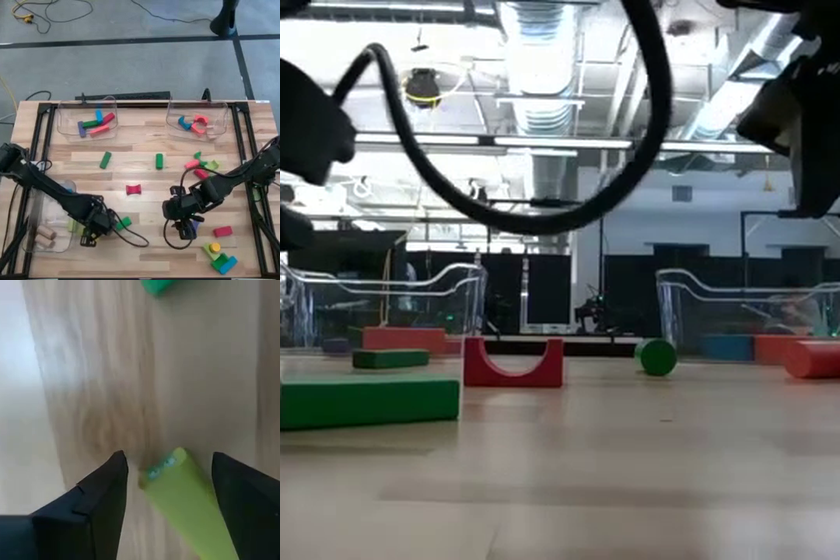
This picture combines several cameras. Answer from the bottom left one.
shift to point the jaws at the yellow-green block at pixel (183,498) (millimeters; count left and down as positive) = -6, +14
